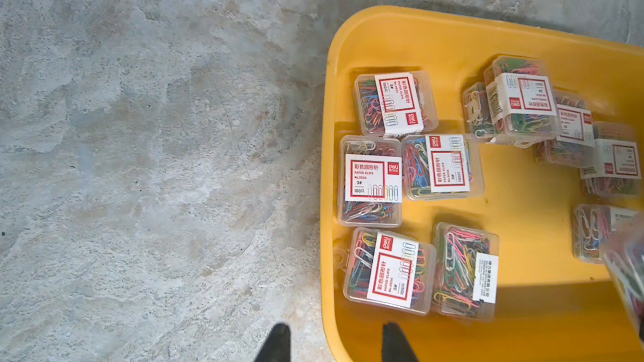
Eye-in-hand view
the yellow tray at (x=558, y=339) sideways distance from gripper - Right: 7 in
forward gap from fingertips along the tool axis to the yellow tray at (x=558, y=339) - 4 in
